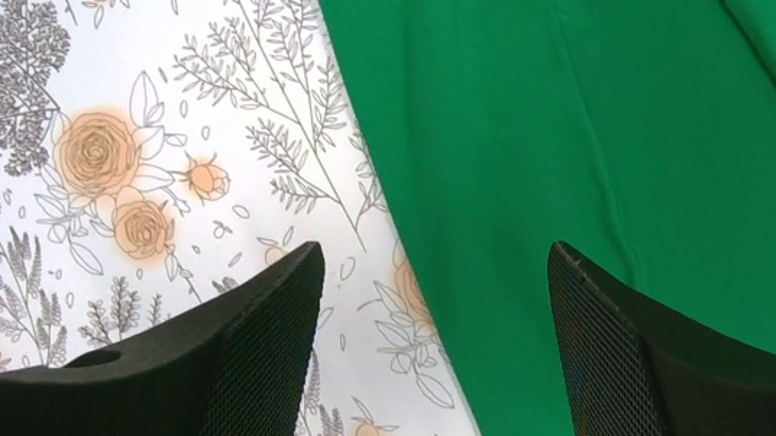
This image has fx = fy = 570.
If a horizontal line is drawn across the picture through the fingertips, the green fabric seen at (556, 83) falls above it.
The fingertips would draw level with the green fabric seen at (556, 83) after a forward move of 10.7 cm.
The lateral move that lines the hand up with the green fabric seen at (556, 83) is 5.1 cm to the right.
